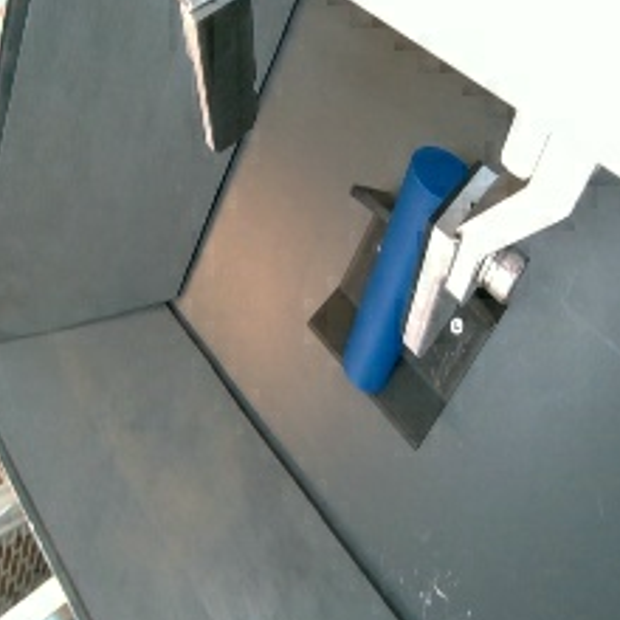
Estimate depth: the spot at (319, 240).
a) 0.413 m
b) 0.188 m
a)
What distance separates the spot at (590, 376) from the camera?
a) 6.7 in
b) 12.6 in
b)
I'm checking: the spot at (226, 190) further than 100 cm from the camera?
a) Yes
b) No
b)
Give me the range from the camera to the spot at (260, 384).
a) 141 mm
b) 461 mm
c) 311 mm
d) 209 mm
b)
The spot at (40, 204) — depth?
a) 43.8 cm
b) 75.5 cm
a)
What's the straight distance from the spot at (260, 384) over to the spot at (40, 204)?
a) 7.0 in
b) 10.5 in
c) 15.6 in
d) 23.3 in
b)
